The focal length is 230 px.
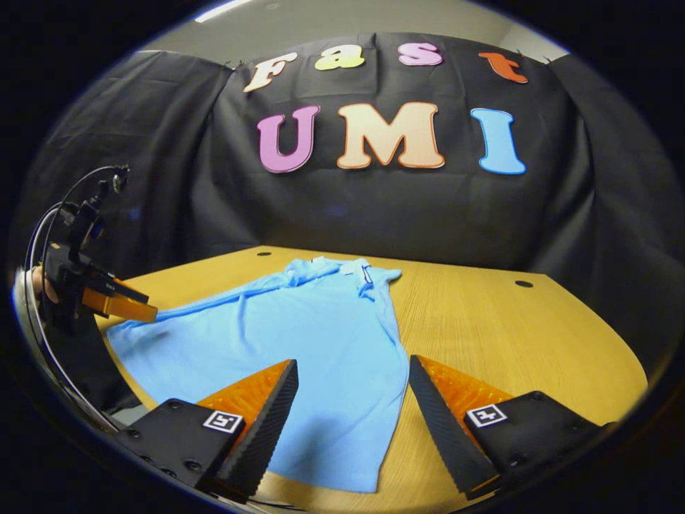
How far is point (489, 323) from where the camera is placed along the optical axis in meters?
0.307

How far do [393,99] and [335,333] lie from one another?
850 millimetres

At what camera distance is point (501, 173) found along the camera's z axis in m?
0.545

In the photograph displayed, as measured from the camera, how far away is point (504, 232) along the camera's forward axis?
1.941ft

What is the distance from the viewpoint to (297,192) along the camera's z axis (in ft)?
2.711

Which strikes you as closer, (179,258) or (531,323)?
(531,323)

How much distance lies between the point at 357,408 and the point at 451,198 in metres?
0.686

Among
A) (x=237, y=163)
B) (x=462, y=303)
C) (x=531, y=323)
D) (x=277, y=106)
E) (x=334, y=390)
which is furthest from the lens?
(x=237, y=163)

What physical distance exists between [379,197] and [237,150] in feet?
2.234

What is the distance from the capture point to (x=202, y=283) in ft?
1.657

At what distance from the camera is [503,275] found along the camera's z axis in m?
0.548

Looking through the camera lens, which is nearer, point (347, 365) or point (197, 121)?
point (347, 365)

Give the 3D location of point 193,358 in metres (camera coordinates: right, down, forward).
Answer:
(-0.202, 0.151, 0.225)

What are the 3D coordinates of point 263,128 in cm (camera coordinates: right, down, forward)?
(-33.5, -61.1, 76.0)

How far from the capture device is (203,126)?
31.46 inches

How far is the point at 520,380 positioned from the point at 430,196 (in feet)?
2.094

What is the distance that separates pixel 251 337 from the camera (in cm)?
29.5

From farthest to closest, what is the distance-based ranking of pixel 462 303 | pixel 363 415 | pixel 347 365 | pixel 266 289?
1. pixel 266 289
2. pixel 462 303
3. pixel 347 365
4. pixel 363 415

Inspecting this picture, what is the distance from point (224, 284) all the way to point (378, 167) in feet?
2.035

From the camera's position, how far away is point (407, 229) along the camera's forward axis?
0.726m

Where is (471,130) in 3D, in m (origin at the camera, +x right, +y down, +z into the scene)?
(0.416, -0.482, 0.543)

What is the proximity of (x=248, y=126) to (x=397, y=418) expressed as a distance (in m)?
1.140

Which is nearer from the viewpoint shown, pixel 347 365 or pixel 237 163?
pixel 347 365
